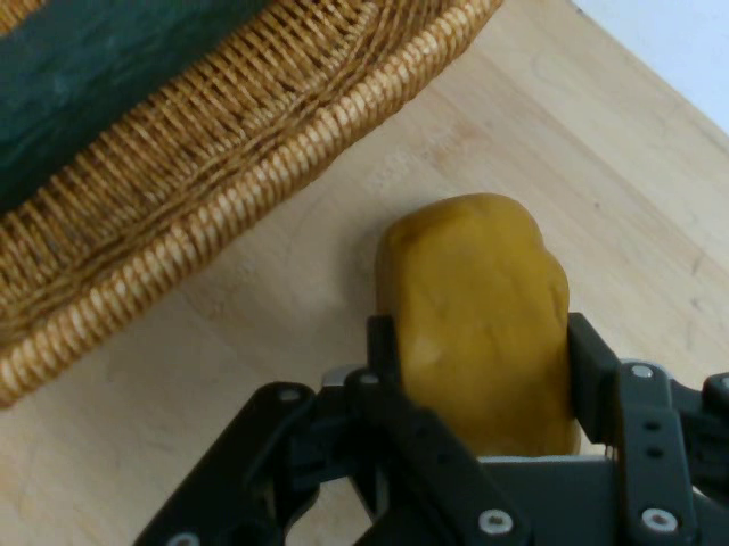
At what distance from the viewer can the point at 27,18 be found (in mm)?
181

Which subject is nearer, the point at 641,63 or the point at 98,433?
the point at 98,433

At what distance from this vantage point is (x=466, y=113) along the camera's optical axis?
0.26 m

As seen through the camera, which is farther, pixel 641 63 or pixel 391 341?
pixel 641 63

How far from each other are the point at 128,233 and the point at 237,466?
13.1cm

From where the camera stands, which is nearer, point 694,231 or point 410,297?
point 410,297

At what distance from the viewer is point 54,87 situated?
0.18 meters

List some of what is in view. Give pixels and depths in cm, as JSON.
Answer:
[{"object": "potato", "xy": [478, 307], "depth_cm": 17.8}]

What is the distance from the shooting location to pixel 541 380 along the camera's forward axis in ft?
0.56

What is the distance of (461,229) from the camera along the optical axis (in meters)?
0.19

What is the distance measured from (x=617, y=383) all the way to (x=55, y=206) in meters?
0.18

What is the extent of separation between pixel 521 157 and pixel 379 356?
0.12 m

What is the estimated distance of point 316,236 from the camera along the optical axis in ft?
0.80

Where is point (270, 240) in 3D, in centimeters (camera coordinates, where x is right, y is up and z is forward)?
(-3.3, 1.1, 24.1)

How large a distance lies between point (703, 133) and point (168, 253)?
0.699ft

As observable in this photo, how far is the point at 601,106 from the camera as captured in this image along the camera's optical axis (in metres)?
0.27

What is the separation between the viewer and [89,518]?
0.695 feet

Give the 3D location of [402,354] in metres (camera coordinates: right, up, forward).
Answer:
(0.009, -0.021, 0.172)
